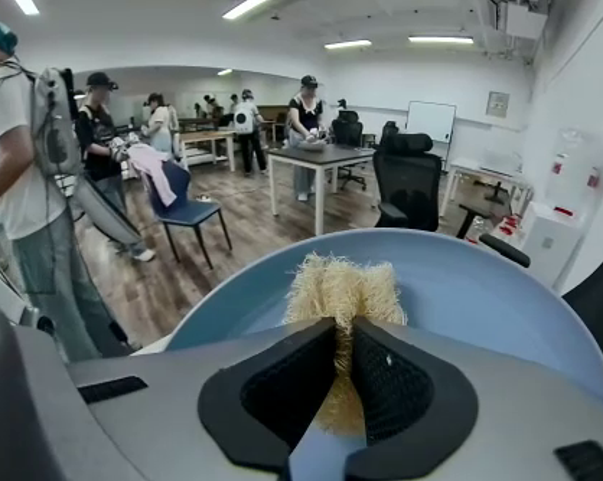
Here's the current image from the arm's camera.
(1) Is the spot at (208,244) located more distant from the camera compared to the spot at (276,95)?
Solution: No
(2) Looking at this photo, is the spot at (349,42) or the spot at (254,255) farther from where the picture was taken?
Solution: The spot at (349,42)
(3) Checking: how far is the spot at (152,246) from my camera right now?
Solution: 2.16m
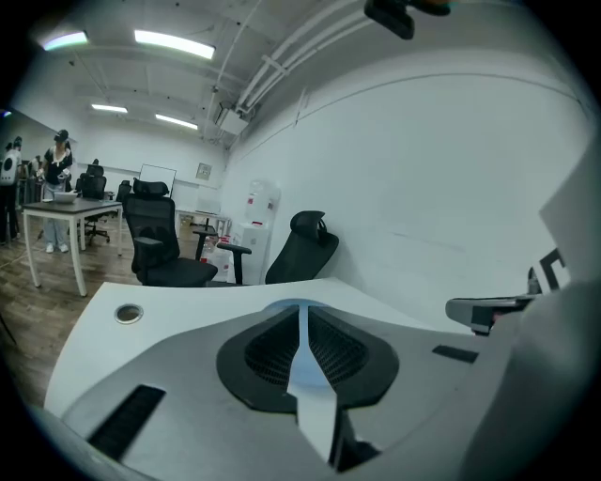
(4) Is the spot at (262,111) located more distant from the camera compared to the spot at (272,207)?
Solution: Yes
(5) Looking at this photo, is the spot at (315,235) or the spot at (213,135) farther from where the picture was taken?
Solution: The spot at (213,135)
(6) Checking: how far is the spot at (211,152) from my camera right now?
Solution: 4.01m
